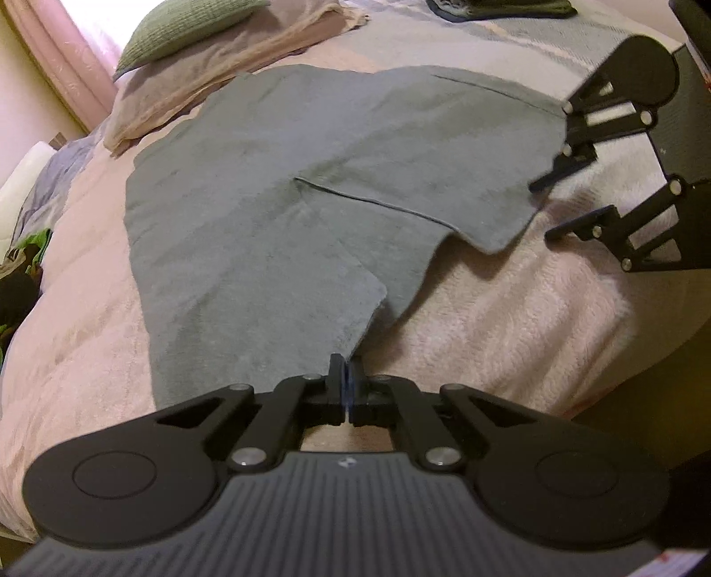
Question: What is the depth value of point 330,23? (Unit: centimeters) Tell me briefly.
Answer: The z-distance from the camera to point 330,23 is 58.6 cm.

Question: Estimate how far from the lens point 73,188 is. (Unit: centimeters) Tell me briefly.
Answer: The image puts point 73,188 at a depth of 83.1 cm.

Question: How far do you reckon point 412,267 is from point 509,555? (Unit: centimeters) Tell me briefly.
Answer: The Euclidean distance from point 412,267 to point 509,555 measures 16.9 cm.

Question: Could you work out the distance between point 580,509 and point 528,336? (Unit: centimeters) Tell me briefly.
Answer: Between point 580,509 and point 528,336, the distance is 13.8 cm.

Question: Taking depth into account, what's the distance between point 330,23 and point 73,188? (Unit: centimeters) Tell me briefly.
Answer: The estimated distance from point 73,188 to point 330,23 is 100.4 cm.

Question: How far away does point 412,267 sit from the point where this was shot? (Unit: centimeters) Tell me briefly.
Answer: From the lens, point 412,267 is about 19.4 cm away.

